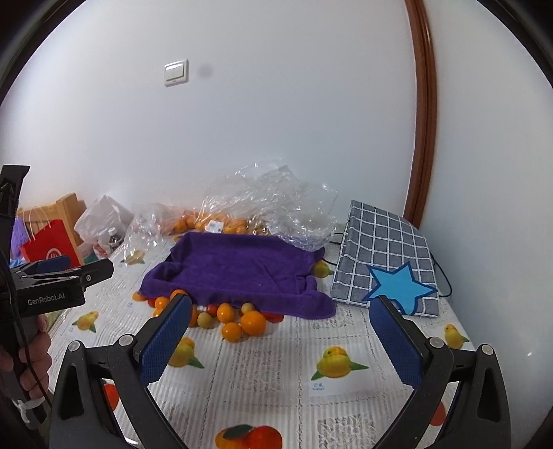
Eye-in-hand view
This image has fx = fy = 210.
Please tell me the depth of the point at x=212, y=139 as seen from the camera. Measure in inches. 23.6 inches.
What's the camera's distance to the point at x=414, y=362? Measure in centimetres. 5.8 centimetres.
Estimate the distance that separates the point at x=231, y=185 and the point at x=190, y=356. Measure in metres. 0.487 metres.
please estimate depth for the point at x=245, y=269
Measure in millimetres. 473 millimetres.
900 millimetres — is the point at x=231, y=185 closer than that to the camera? Yes.
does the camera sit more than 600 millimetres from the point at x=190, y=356 No.
